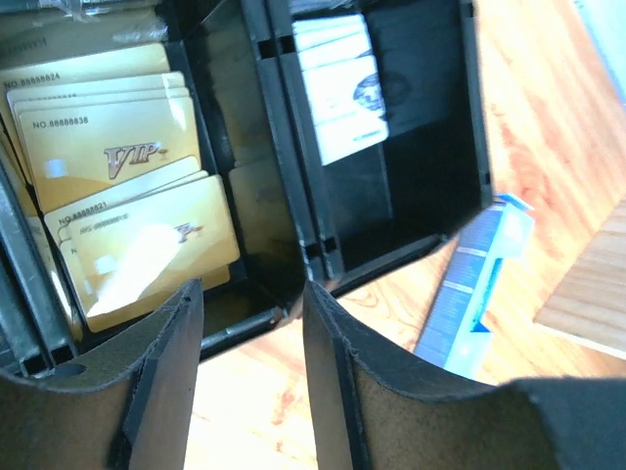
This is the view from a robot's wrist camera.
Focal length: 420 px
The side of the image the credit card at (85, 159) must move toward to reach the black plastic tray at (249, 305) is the right.
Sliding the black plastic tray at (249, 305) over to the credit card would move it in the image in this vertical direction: up.
